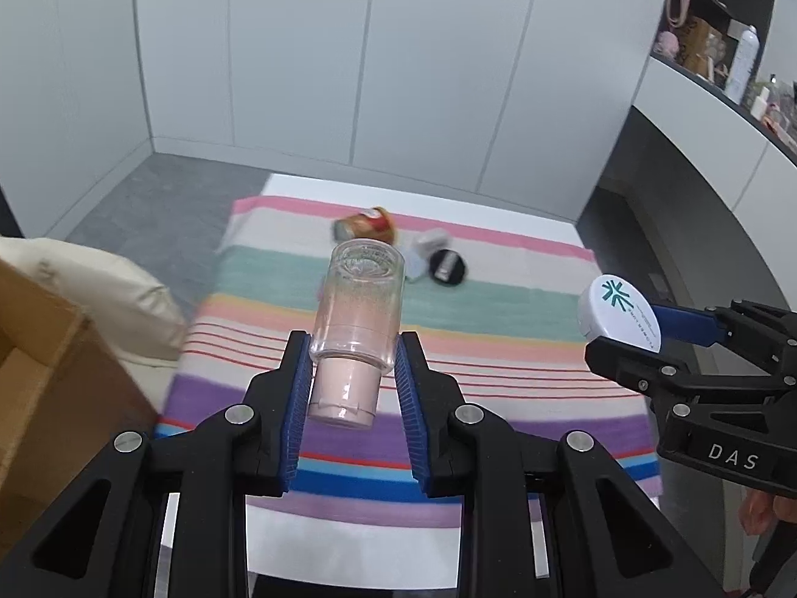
> Is the gripper opening of 6 cm wide enough to fit around the bottle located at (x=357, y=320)? Reply YES or NO.
YES.
> Which direction, right or left, would a robot push the bottle to get it to the striped cloth located at (x=502, y=333)?
Right.
> To end up at the bottle, does the striped cloth located at (x=502, y=333) have to move farther from the camera or closer to it?
Closer.
